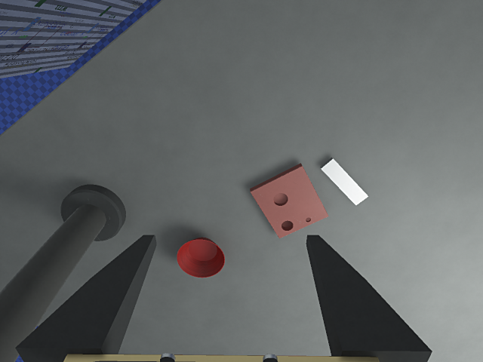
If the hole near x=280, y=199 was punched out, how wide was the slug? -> ~0.021 m
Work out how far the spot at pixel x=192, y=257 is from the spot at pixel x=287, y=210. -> ~0.177 m
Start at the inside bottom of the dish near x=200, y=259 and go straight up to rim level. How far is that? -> ~0.023 m
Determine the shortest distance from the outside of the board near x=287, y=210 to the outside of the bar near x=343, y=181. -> ~0.021 m
